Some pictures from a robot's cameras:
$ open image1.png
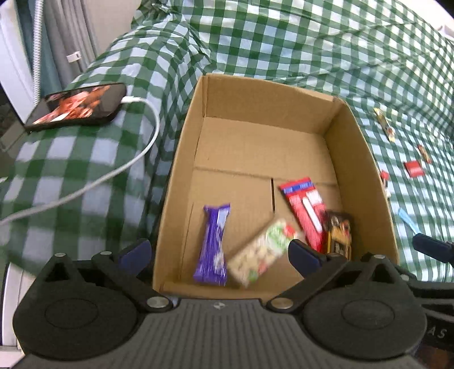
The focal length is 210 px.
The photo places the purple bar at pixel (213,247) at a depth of 24.7 cm.
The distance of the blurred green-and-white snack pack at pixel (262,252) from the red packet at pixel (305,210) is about 10.6 cm.
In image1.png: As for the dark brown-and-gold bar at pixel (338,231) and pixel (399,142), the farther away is pixel (399,142).
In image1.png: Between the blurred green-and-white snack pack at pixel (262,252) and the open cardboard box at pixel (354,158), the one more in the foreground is the blurred green-and-white snack pack.
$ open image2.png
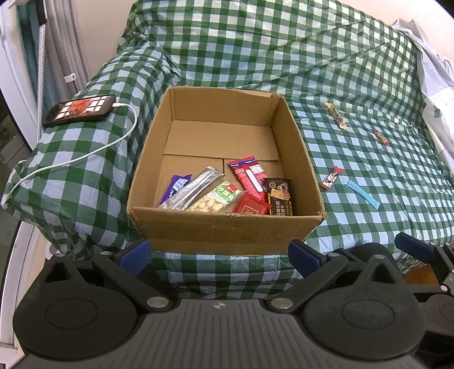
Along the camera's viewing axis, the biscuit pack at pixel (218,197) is 36.3 cm out.
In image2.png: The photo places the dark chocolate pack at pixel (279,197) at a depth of 37.5 cm.
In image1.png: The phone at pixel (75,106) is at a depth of 21.2 cm.
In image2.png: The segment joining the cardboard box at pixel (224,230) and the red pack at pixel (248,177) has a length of 15.9 cm.
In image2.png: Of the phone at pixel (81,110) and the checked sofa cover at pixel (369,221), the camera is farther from the checked sofa cover.
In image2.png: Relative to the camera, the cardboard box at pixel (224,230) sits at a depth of 29.1 cm.
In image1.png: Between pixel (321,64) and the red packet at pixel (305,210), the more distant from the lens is pixel (321,64).
